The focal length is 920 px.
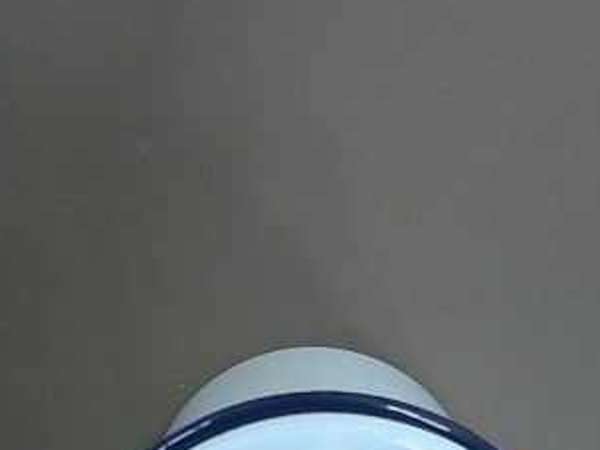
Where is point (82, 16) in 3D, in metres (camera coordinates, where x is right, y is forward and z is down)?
(-0.063, 0.268, -0.060)

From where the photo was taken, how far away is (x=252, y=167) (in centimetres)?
27.0

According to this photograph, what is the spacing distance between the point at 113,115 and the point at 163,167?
0.068ft

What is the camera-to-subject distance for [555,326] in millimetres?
272

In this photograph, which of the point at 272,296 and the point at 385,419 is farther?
the point at 272,296

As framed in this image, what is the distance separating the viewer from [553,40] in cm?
27.0

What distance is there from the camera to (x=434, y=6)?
269mm

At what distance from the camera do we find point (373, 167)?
271mm

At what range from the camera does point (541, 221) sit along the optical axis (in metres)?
0.27

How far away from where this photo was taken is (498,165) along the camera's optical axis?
0.889 ft

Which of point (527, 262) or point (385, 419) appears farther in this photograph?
point (527, 262)

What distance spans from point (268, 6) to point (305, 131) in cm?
3.7

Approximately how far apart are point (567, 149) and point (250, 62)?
0.315 ft

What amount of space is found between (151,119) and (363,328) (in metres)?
0.09

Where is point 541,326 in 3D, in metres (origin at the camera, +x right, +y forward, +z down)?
(0.072, 0.272, 0.030)

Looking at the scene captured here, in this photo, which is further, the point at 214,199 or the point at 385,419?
the point at 214,199

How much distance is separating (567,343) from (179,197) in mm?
123

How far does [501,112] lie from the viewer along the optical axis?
0.27 metres

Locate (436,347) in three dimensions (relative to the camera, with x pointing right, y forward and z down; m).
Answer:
(0.041, 0.272, 0.036)

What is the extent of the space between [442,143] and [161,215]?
0.09 m

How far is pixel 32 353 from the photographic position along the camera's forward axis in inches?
10.65
